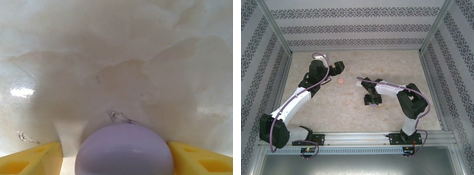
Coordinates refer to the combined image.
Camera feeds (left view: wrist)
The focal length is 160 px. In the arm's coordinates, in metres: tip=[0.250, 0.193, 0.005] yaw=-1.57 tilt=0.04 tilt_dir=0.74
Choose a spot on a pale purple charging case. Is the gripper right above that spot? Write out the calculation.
Pale purple charging case: pixel (123, 156)
Going straight down, the gripper lands at: (114, 149)
Gap right in the image ≈ 0.004 m
Gap up in the image ≈ 0.013 m, after correcting for the viewing angle (in raw pixels, the point is below the landing spot)
Image right, in the arm's axes = (cos(yaw), sin(yaw)) = (cos(-1.57), sin(-1.57)) = (0.001, -1.000)
Image up, in the arm's axes = (-sin(yaw), cos(yaw)) = (1.000, 0.001)
Move = gap right × image right + gap up × image up = 0.004 × (0.001, -1.000) + 0.013 × (1.000, 0.001) = (0.013, -0.004) m
New position = tip + move = (0.250, 0.193) + (0.013, -0.004) = (0.263, 0.189) m
Length of the move = √(0.013² + (-0.004)²) = 0.014 m
Lined up (within 0.02 m)? 0.014 < 0.02, so yes
